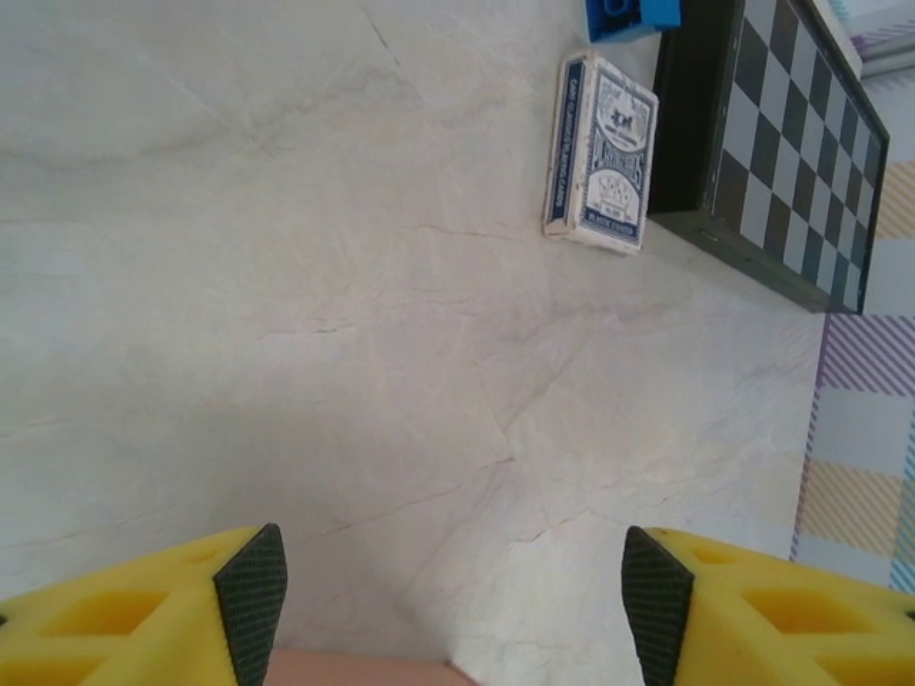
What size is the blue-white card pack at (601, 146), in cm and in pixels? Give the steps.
Actual span ~ 9.1 cm
Edges: (590, 245), (611, 65)
Apparent span = sqrt((611 - 590)**2 + (245 - 65)**2) = 181 px
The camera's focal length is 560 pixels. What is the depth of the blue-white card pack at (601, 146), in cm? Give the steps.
Depth = focal length * actual span / apparent span = 560 * 9.1 / 181 = 28.2 cm
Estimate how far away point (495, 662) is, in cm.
29.6
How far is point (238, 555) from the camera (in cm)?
7.6
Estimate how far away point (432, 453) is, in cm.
25.3
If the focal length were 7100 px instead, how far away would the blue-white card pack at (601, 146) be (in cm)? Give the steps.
Depth = focal length * actual span / apparent span = 7100 * 9.1 / 181 = 357.0 cm
